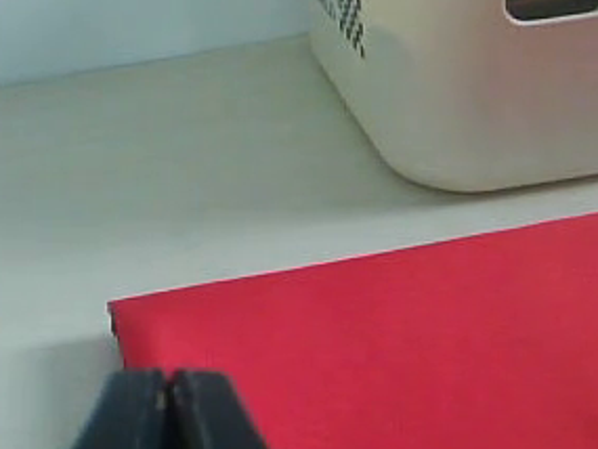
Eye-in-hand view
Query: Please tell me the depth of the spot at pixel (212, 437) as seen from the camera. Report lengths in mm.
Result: ~98 mm
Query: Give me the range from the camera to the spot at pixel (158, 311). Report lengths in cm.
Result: ~44.0 cm
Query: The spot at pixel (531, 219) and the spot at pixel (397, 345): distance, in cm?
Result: ~12.3 cm
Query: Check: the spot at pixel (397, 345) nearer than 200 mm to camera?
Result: no
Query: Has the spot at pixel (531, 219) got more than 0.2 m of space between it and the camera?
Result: yes
